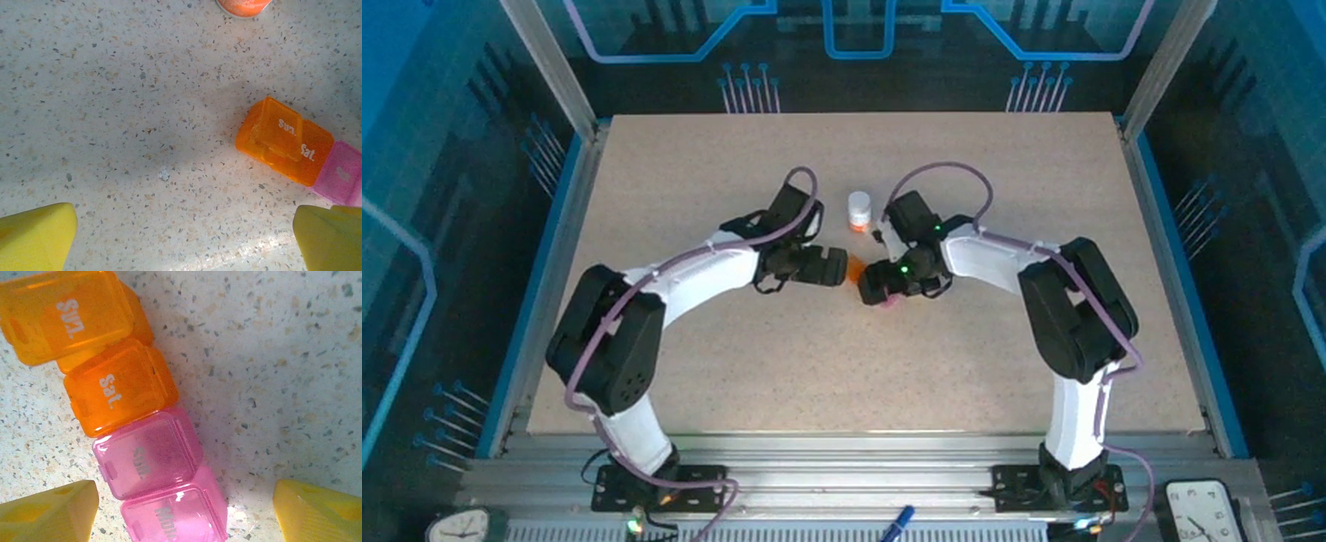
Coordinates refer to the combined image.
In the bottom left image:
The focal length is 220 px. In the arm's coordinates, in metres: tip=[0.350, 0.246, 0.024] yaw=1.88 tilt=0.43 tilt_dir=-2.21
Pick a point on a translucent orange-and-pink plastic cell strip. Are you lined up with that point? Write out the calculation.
Translucent orange-and-pink plastic cell strip: pixel (121, 392)
Where the gripper would land: (185, 490)
Error right in the image ≈ -0.022 m
Error up in the image ≈ 0.042 m
Image right, in the arm's axes = (cos(yaw), sin(yaw)) = (cos(1.88), sin(1.88)) = (-0.304, 0.953)
Image up, in the arm's axes = (-sin(yaw), cos(yaw)) = (-0.953, -0.304)
Move = error right · image right + error up · image up = -0.022 · (-0.304, 0.953) + 0.042 · (-0.953, -0.304) = (-0.033, -0.034) m
Goal = tip + move = (0.350, 0.246) + (-0.033, -0.034) = (0.317, 0.212) m
Length of the move = √((-0.033)² + (-0.034)²) = 0.047 m
Lined up (within 0.02 m)? 0.047 ≥ 0.02, so no
